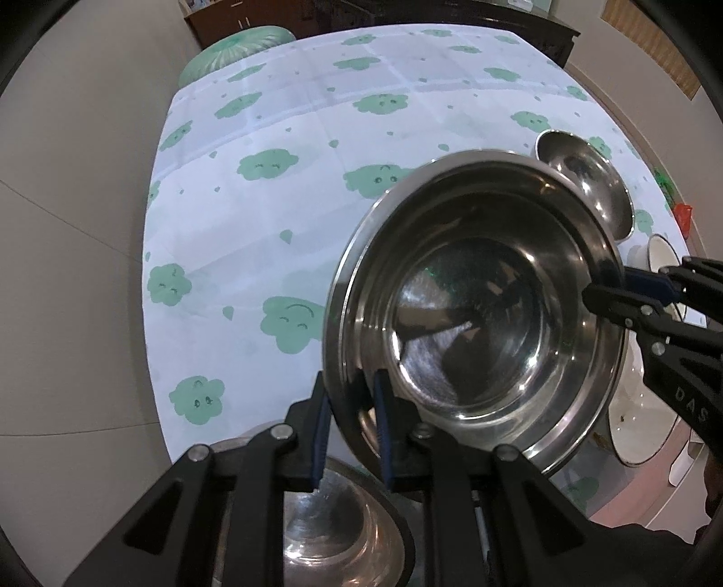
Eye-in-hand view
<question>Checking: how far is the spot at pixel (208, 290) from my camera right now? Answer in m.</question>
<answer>0.234 m.</answer>
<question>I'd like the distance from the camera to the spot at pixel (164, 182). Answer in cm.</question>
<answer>27.4 cm.</answer>
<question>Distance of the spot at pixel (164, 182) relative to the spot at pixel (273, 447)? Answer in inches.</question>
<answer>14.5 in.</answer>
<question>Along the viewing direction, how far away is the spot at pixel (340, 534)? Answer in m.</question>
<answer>0.177 m.</answer>
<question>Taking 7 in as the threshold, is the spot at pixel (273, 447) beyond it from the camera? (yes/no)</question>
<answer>No.</answer>
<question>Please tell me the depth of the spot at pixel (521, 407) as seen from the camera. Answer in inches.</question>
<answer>5.9 in.</answer>
